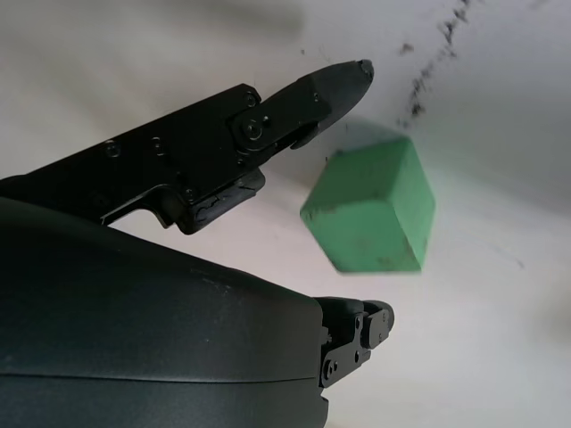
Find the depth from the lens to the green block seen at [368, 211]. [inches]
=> 6.1 in
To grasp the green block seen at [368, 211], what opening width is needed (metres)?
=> 0.068 m
